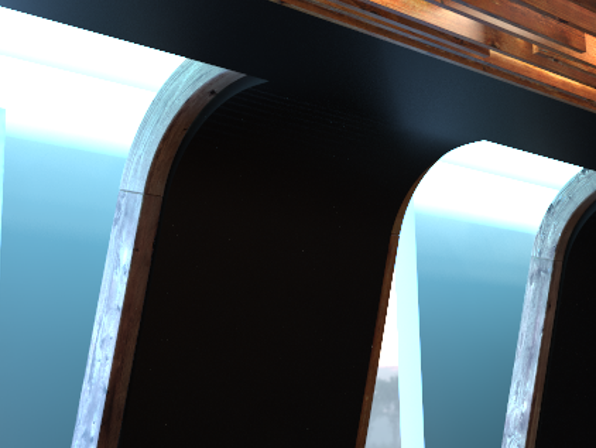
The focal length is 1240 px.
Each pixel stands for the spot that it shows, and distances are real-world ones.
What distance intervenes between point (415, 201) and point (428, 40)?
4523 mm

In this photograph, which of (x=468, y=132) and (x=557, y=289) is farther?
(x=557, y=289)

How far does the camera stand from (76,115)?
6.77 meters

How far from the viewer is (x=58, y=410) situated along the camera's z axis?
6456mm

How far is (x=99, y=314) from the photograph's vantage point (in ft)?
18.3

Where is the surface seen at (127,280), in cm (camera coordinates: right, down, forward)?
(-73, 24, 549)

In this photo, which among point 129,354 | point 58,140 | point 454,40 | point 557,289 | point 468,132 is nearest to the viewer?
point 454,40

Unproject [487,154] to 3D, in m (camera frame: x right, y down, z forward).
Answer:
(1.38, -0.50, 8.90)

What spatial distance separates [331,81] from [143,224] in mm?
1050

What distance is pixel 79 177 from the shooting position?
6.73 meters

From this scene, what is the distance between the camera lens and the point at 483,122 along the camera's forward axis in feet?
19.4

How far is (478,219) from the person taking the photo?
9339 mm

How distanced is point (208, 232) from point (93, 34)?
1.22 m

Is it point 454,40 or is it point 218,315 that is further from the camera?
point 218,315

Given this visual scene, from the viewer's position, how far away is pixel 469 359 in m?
9.01

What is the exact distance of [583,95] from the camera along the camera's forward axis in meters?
5.09

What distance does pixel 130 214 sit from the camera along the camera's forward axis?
218 inches

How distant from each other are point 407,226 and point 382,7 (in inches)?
194

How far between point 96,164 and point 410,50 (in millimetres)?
2561

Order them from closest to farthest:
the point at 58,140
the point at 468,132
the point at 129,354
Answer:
the point at 129,354, the point at 468,132, the point at 58,140

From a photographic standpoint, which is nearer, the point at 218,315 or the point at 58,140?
the point at 218,315

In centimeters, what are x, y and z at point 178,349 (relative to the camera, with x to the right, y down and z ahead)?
(-53, 56, 571)

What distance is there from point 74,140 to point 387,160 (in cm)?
171
